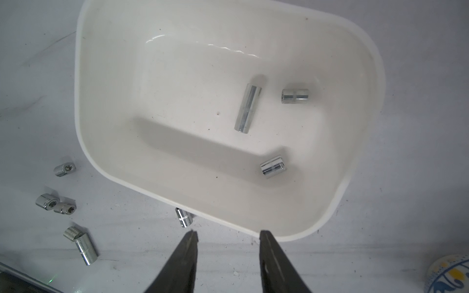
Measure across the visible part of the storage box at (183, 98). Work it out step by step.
Real size ≈ 24.7 cm
Endpoints: (75, 72), (362, 142)
Apparent size = √((362 − 75)² + (142 − 72)²) = 295 px
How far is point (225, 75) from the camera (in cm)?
18.4
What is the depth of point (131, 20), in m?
0.175
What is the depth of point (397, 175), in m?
0.174
